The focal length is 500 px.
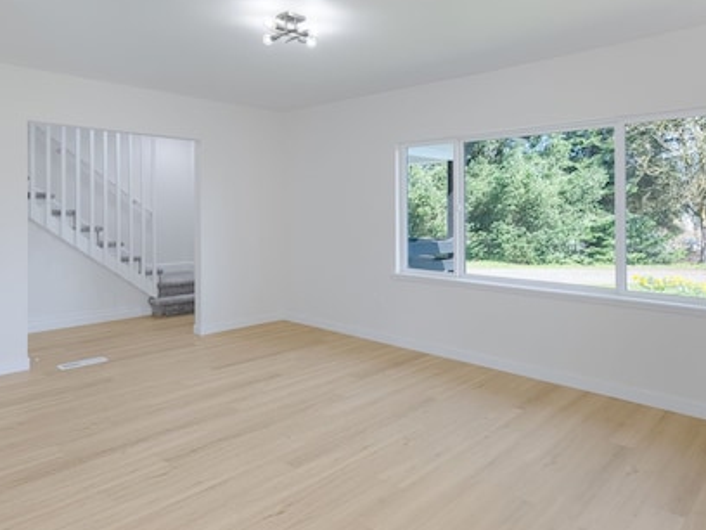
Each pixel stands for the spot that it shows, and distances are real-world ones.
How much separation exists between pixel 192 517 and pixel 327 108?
14.5 ft

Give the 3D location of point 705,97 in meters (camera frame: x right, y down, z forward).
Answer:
(2.26, -1.07, 2.94)

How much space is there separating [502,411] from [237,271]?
12.2ft

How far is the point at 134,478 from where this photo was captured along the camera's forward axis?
9.13ft

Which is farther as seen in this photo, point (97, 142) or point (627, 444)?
point (97, 142)

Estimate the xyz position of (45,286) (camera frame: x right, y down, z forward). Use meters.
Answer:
(-3.50, 0.24, 6.37)

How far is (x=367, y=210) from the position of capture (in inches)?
210

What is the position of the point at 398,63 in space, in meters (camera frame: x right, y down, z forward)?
(0.39, -1.64, 4.03)

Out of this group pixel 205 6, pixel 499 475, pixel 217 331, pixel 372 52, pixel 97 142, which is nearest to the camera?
pixel 499 475

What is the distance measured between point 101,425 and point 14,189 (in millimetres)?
2347

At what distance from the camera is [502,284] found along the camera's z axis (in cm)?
423

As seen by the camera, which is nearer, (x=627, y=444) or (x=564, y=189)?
(x=627, y=444)

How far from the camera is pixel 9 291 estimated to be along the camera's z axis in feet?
15.2

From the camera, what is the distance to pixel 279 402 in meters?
3.72

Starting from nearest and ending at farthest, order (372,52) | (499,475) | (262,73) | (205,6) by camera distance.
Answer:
(499,475)
(205,6)
(372,52)
(262,73)

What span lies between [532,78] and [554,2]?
3.82 feet

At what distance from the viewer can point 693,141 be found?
3.10m

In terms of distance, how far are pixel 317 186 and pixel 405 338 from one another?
2.12 m

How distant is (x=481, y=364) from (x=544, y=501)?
80.6 inches

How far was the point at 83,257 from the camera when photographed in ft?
21.7

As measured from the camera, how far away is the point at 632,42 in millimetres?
3254

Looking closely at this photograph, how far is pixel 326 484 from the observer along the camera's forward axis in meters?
2.61
